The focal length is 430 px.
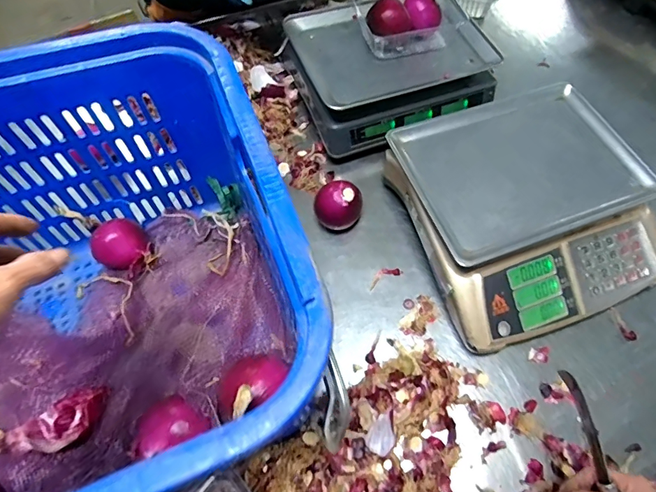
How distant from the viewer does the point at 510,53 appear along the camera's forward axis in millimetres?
849

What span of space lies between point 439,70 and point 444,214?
316mm

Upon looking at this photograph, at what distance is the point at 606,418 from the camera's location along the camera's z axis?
531 millimetres

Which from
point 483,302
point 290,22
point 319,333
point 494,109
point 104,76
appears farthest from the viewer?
point 290,22

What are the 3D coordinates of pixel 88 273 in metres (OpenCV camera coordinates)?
(-0.344, 0.040, 0.663)

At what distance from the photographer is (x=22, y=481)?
1.647 ft

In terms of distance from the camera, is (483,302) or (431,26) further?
(431,26)

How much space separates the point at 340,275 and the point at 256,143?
0.306m

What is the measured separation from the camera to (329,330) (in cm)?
30.5

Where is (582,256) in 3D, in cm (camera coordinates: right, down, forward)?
(35.8, 1.5, 57.1)

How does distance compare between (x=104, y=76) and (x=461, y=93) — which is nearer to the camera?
(x=104, y=76)

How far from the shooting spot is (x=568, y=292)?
569mm

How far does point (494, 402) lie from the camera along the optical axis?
546mm

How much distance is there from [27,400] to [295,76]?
61.4 cm

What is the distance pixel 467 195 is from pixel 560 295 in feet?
0.621

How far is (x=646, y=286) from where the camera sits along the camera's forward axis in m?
0.593

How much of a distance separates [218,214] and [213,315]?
5.93 inches

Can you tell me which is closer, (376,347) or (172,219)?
(376,347)

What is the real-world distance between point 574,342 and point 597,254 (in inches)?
5.08

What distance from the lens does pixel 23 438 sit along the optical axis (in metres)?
0.524

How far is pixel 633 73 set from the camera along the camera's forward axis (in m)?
0.973

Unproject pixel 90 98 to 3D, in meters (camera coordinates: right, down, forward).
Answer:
(-0.261, -0.164, 0.506)

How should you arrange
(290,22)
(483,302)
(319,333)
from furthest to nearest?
(290,22) → (483,302) → (319,333)
